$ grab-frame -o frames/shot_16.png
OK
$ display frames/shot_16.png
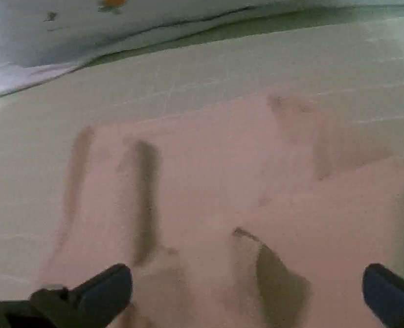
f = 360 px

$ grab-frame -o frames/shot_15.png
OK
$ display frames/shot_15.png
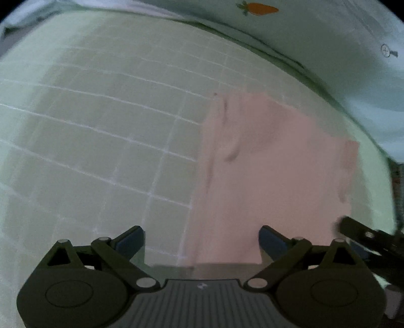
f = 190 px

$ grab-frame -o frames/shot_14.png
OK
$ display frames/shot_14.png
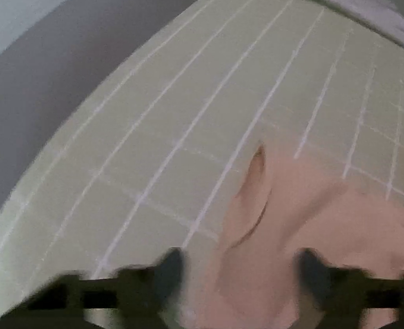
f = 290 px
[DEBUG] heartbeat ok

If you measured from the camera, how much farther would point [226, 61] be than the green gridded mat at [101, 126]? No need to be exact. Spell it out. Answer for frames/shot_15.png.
Twelve centimetres
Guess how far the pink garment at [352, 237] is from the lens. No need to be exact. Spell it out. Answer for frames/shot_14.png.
Sixteen centimetres
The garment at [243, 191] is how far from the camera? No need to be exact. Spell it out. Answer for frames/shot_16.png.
Twenty-eight centimetres
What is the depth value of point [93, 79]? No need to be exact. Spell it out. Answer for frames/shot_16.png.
Fifty-two centimetres
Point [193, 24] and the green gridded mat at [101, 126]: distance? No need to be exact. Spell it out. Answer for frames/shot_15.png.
Thirty-two centimetres
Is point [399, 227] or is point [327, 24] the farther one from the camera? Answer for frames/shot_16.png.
Point [327, 24]
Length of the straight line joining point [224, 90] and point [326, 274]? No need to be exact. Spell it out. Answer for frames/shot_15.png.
Twenty-nine centimetres
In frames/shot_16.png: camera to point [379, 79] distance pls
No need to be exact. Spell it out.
Thirty-two centimetres
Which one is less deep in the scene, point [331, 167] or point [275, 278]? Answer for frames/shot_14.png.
Point [275, 278]
